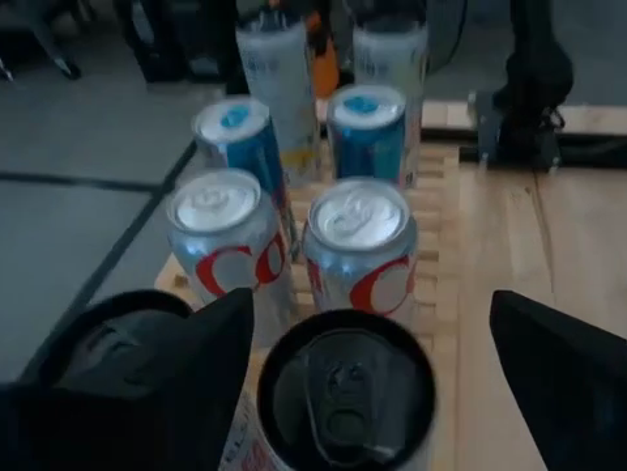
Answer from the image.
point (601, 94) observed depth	2265 mm
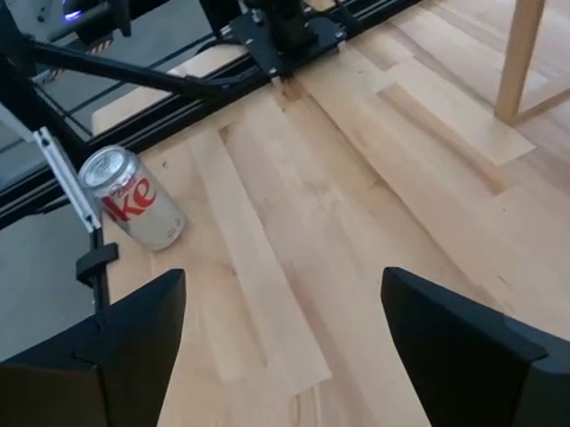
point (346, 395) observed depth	307 mm
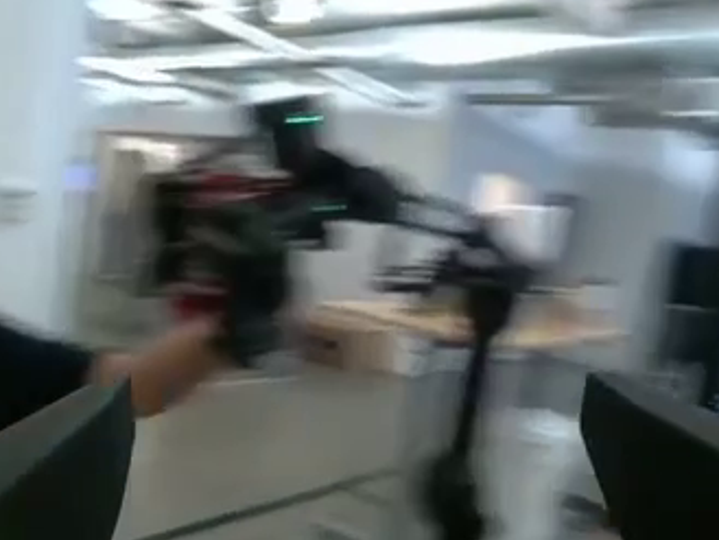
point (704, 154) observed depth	5063 mm
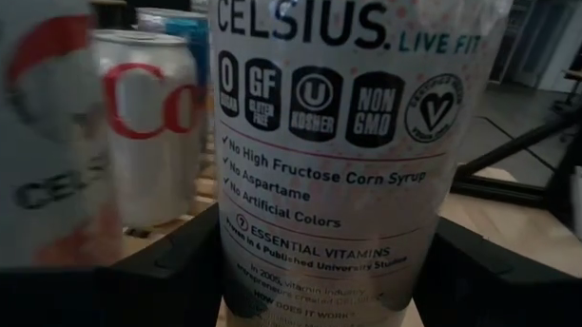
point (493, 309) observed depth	61 mm
